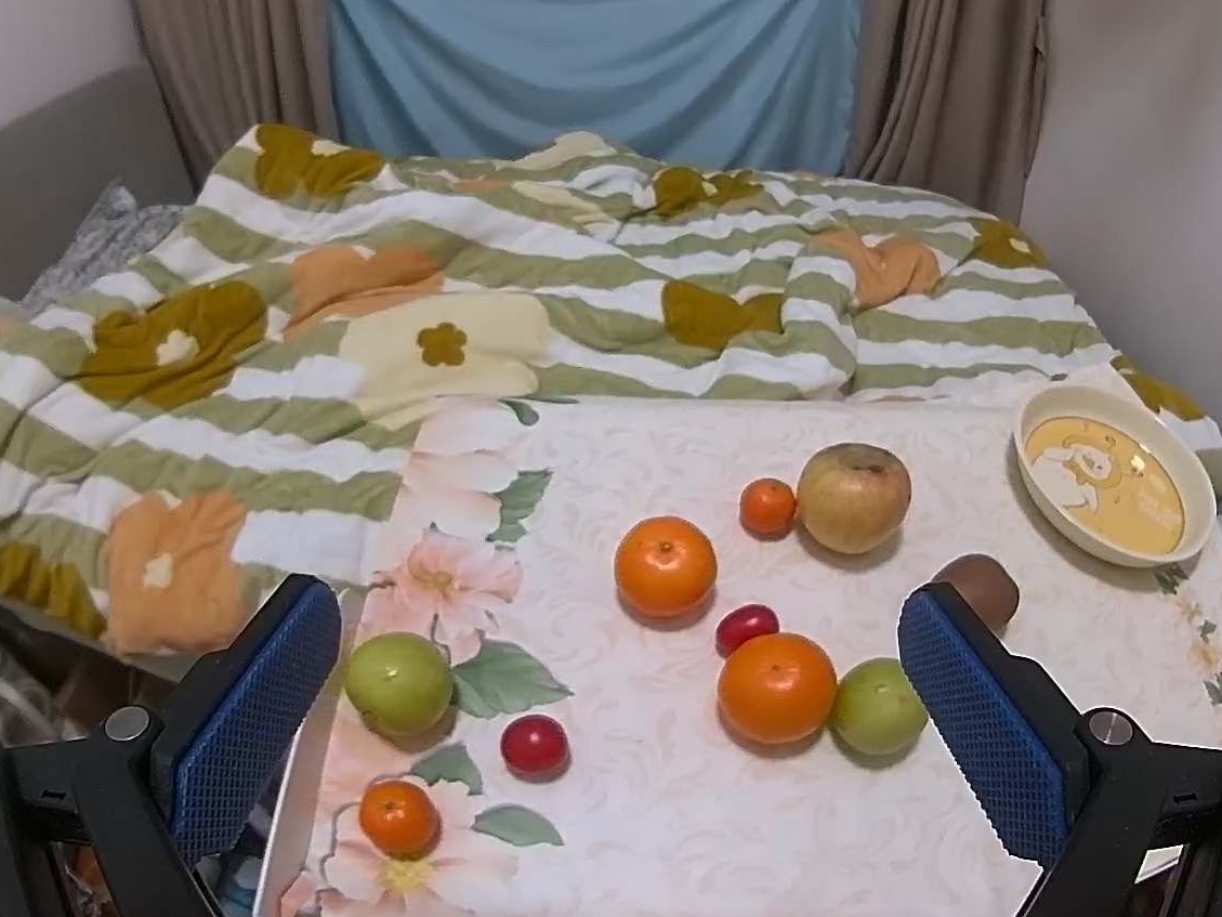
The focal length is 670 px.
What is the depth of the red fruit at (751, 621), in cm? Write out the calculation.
Actual size: about 3.5 cm
Edge pixels: (714, 640), (773, 612)
Apparent size = sqrt((773 - 714)^2 + (640 - 612)^2) = 65 px
Depth = focal length * actual size / apparent size = 670 * 3.5 / 65 = 36.1 cm
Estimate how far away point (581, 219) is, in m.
1.15
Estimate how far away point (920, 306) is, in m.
1.01
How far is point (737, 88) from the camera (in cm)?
153.4
